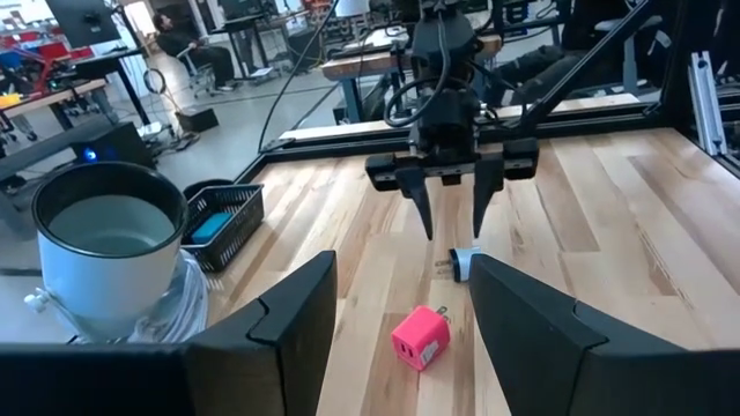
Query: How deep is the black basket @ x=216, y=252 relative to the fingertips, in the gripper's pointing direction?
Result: Approx. 34.2 centimeters.
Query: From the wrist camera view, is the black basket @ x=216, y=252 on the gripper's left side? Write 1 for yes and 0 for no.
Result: 1
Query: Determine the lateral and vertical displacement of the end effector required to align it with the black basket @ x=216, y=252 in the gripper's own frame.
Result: 21.4 centimeters to the left; 16.2 centimeters down.
